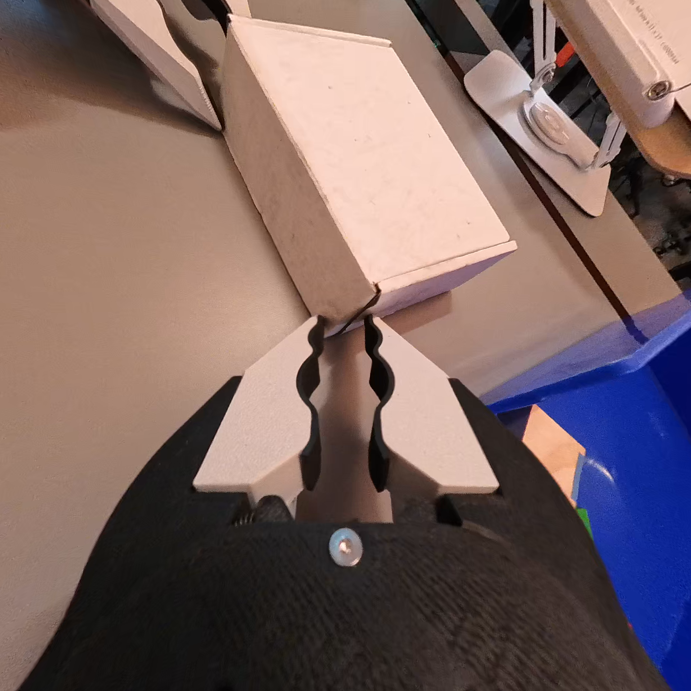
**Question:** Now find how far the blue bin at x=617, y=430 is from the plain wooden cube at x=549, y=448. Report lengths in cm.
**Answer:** 14.5 centimetres

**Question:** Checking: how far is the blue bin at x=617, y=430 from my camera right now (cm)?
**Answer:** 23.1 centimetres

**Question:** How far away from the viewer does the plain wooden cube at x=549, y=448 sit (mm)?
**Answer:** 144 millimetres

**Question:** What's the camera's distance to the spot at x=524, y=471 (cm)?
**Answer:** 6.6 centimetres

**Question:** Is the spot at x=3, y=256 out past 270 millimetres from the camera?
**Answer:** No

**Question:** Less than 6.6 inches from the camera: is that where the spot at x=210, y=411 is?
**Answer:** Yes

